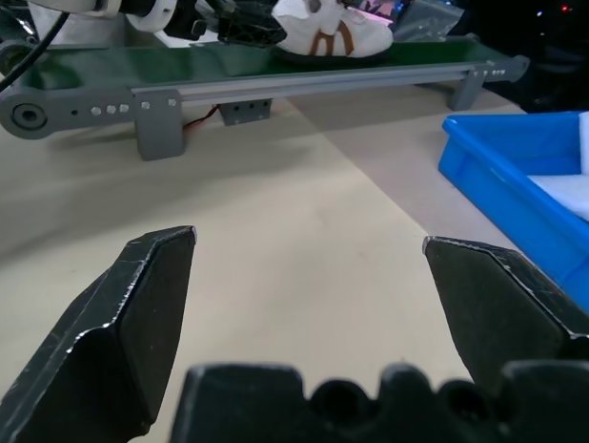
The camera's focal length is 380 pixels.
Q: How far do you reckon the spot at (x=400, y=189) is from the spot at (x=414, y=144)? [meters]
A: approximately 0.108 m
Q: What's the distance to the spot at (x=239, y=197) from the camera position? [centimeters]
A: approximately 34.7 cm
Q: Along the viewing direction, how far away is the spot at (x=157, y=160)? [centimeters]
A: approximately 36.8 cm
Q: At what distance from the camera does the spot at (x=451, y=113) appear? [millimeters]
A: approximately 572 mm
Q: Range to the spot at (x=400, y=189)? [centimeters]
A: approximately 40.0 cm
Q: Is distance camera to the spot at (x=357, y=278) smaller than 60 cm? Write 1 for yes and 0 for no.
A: 1
